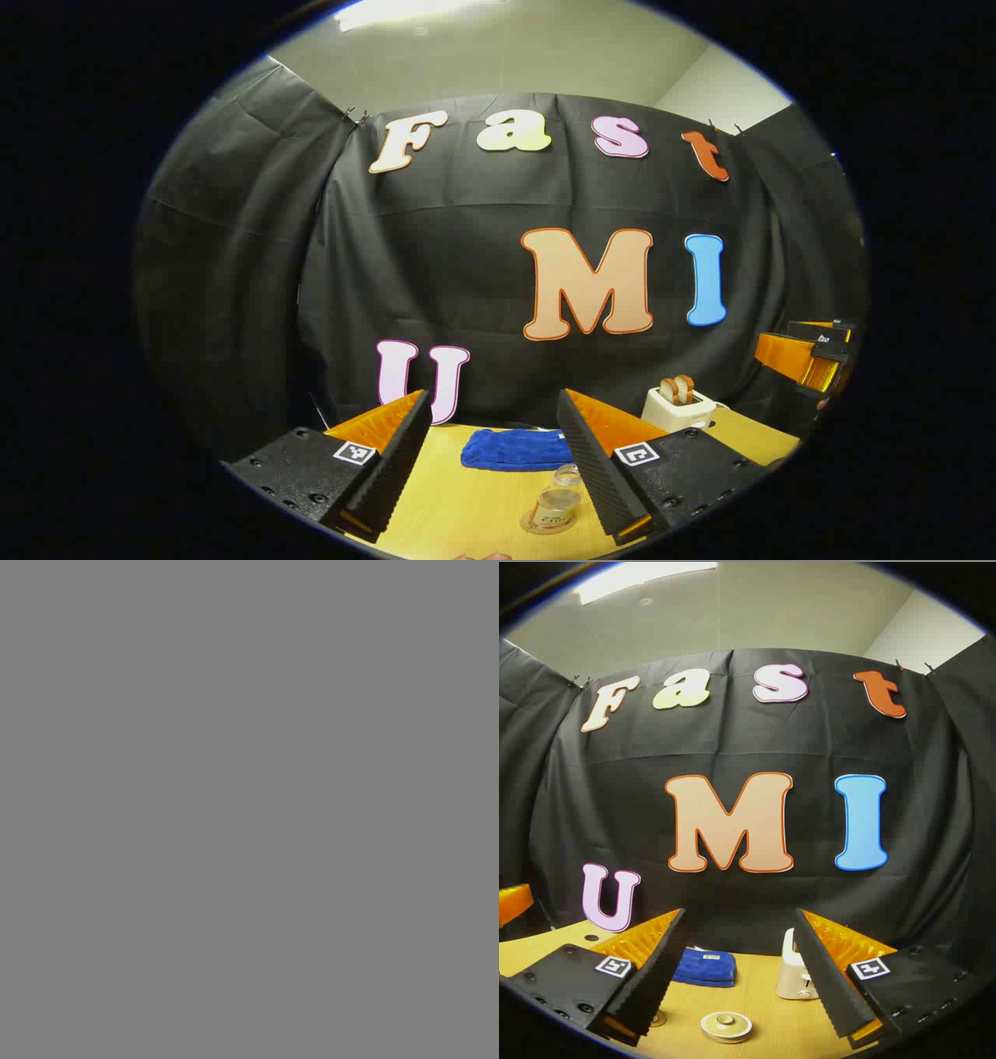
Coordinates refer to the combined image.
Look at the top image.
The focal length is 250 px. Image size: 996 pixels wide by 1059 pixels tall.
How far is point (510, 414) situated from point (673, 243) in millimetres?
690

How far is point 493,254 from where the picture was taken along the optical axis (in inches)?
23.76

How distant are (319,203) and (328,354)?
56.9 centimetres

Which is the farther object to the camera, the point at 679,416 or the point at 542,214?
the point at 542,214

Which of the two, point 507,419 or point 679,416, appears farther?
point 507,419

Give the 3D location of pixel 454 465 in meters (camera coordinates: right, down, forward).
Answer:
(-0.094, 0.450, 0.402)

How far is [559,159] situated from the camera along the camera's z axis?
2.012 feet

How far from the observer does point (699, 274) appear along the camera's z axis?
52.2 centimetres

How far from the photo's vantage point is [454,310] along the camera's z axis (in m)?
0.607

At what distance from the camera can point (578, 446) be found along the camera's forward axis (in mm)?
91

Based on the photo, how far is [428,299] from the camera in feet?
2.010

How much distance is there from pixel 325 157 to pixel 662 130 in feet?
4.119

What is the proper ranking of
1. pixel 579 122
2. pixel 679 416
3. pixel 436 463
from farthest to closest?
pixel 579 122
pixel 436 463
pixel 679 416

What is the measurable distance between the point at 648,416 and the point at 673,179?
2.507 ft

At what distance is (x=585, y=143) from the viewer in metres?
0.611

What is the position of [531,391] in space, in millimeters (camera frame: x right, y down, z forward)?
(90, 318, 587)

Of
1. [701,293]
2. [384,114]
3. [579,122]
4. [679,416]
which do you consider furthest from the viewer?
[384,114]

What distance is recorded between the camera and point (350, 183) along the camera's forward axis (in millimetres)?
661

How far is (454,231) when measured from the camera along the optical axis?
2.004ft

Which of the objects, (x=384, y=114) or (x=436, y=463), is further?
(x=384, y=114)

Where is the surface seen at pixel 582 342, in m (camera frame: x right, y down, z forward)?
(0.208, 0.161, 0.567)

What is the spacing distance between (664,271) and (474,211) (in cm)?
53.0

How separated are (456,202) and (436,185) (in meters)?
0.097
